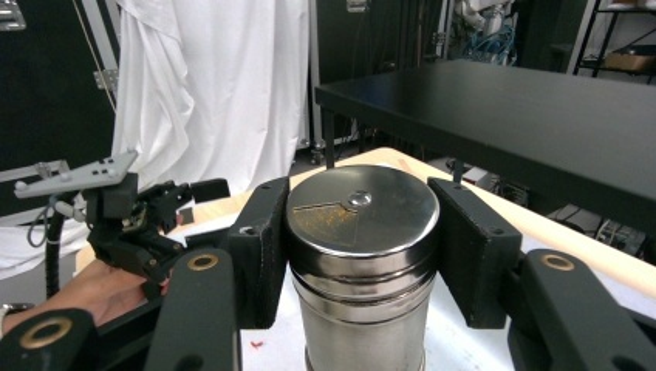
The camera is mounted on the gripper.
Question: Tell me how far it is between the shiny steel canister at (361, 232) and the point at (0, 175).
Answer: Around 1.92 meters.

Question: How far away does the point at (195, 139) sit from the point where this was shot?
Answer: Around 1.67 meters.

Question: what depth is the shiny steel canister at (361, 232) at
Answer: Around 0.07 meters.

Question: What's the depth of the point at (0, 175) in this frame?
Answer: Around 1.41 meters.

